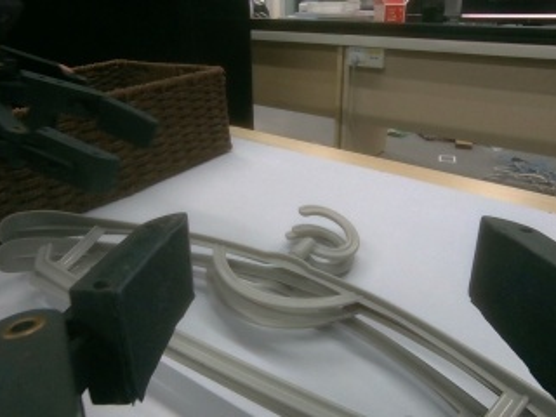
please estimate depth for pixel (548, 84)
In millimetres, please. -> 1256 millimetres
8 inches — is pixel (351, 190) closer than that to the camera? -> No
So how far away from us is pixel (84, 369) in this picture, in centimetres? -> 6.7 centimetres
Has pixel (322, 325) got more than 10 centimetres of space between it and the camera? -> Yes
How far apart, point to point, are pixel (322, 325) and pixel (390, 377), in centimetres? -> 5.6 centimetres
